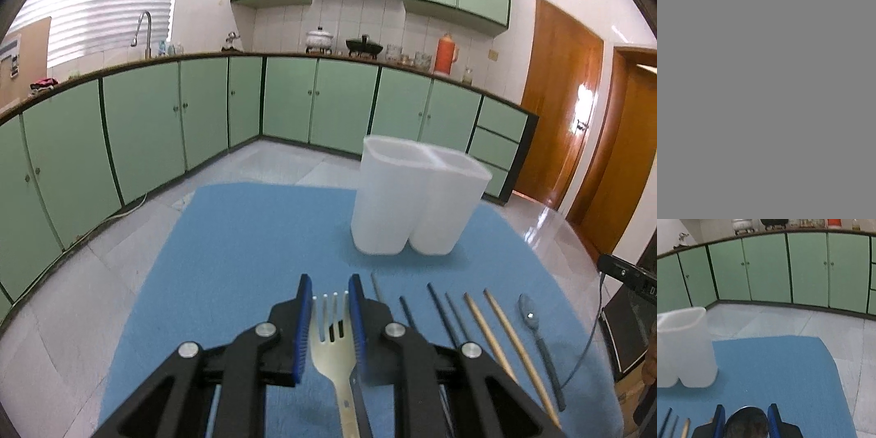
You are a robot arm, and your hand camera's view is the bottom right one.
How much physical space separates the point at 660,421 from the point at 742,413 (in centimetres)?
22.7

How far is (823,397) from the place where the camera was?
0.878 ft

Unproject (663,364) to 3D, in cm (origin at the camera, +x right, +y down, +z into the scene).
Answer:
(-17.7, 5.8, 28.7)

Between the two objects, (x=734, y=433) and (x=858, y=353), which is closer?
(x=734, y=433)

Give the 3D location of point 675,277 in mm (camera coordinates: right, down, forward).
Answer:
(-857, -532, 1668)

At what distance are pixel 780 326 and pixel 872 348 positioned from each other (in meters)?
0.758

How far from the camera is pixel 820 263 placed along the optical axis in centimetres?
156.0

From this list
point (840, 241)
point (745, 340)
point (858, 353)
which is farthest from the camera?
point (840, 241)

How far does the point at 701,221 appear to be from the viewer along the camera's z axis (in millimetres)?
2435

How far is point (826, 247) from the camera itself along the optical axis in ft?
4.832

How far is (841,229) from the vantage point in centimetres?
133.7

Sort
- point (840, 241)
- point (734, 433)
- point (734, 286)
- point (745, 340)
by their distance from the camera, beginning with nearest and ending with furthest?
point (734, 433) → point (745, 340) → point (840, 241) → point (734, 286)

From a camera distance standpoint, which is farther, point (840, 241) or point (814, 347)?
point (840, 241)

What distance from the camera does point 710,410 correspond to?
26.1 centimetres

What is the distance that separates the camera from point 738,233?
199.0 centimetres

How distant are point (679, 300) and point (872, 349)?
1.750 metres

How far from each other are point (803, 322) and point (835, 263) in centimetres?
60.0

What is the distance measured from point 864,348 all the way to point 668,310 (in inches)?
66.64

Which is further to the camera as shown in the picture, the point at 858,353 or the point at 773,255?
the point at 773,255

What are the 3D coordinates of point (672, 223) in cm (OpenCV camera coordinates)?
(-117.2, -145.7, 204.2)

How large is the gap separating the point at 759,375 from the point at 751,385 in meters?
0.028

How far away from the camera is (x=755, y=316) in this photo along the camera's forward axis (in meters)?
1.825

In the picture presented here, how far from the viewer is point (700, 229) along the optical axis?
2.495 m
